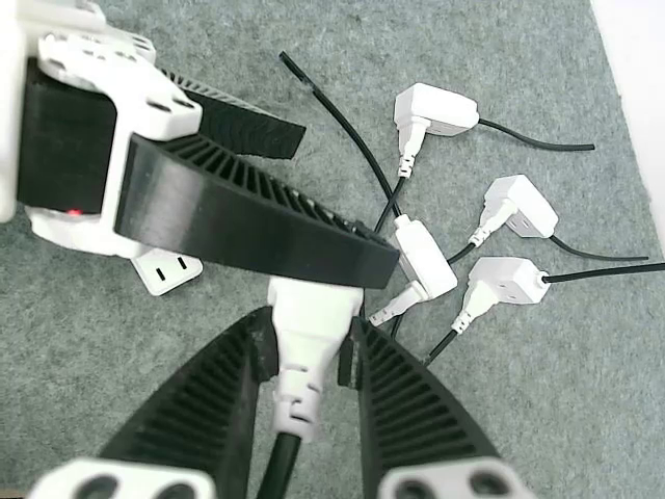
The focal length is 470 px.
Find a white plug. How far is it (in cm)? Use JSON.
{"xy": [309, 317], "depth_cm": 12.4}
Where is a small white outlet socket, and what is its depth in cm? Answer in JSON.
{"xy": [166, 272], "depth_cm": 24.6}
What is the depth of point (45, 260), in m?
0.246
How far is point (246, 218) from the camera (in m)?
0.103
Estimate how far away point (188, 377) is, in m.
0.098
